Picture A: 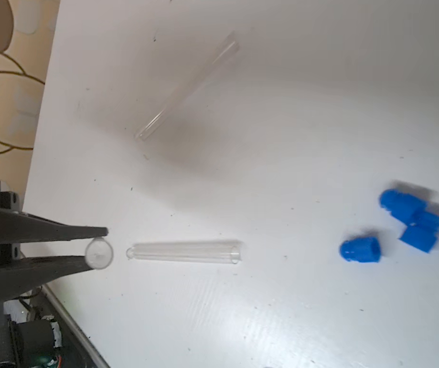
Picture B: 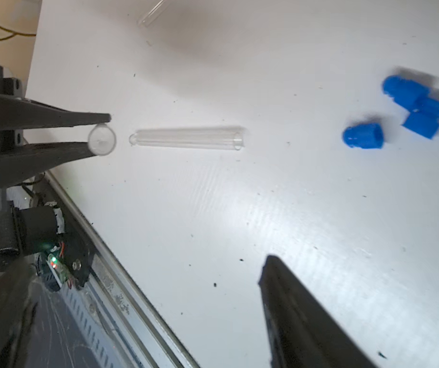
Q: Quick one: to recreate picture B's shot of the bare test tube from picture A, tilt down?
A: yes
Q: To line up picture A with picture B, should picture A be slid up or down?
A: up
